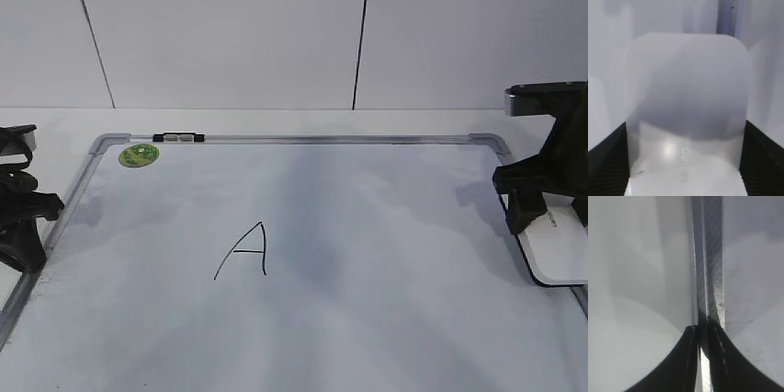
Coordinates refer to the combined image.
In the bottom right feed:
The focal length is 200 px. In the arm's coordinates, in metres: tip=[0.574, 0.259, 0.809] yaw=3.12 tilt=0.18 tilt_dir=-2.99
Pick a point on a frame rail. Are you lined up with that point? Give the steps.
Frame rail: pixel (708, 257)
Where the gripper would land: (704, 340)
Offset right in the picture ~ 0.002 m
Offset up in the picture ~ 0.050 m
Picture right, in the arm's axes = (cos(yaw), sin(yaw)) = (cos(3.12), sin(3.12)) = (-1.000, 0.022)
Picture up, in the arm's axes = (-sin(yaw), cos(yaw)) = (-0.022, -1.000)
Move = offset right * picture right + offset up * picture up = 0.002 * (-1.000, 0.022) + 0.050 * (-0.022, -1.000) = (-0.003, -0.050) m
Goal = tip + move = (0.574, 0.259) + (-0.003, -0.050) = (0.571, 0.209) m
Length of the move = sqrt((-0.003)**2 + (-0.050)**2) = 0.050 m
Lined up (within 0.02 m)? 0.050 >= 0.02, so no
